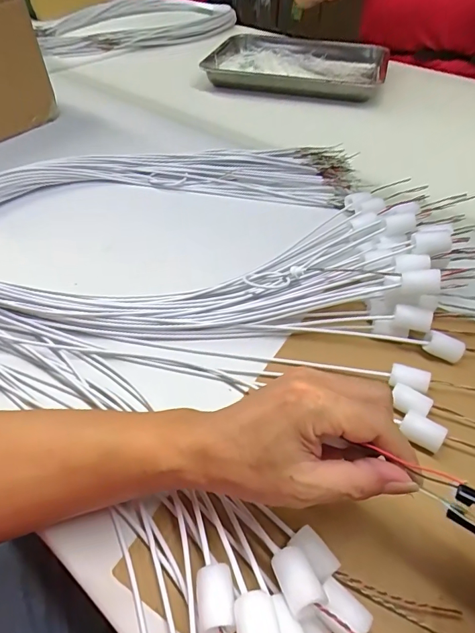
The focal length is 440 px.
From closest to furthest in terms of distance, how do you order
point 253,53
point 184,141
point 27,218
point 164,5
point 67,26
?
point 27,218 < point 184,141 < point 253,53 < point 67,26 < point 164,5

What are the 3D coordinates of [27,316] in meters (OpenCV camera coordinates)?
(-0.214, 0.000, 0.445)

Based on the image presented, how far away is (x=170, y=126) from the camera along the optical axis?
88.1 cm

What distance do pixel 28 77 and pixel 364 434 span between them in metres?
0.79

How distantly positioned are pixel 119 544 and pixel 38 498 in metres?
0.07

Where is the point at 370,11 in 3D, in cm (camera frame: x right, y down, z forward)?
(35.0, -80.6, 115.2)

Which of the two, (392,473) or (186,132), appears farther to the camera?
(186,132)

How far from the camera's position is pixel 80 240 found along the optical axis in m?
0.67

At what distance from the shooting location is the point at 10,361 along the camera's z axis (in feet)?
1.39

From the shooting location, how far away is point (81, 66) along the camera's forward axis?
1.06 metres

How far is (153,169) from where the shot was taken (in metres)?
0.66

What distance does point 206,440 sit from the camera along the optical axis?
26.4cm

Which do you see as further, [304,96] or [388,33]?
[388,33]

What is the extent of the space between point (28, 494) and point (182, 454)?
0.339ft

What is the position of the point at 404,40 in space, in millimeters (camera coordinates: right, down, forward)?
(459, -759, 1199)

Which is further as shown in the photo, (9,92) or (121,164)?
(9,92)

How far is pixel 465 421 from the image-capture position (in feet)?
1.20

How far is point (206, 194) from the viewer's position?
0.65 m

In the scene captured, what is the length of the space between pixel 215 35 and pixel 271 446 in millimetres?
1385

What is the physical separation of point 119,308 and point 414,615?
350mm

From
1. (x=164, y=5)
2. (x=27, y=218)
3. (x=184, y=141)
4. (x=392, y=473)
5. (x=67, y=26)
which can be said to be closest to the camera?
(x=392, y=473)

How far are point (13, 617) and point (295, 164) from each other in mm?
645

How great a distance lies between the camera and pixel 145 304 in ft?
1.49
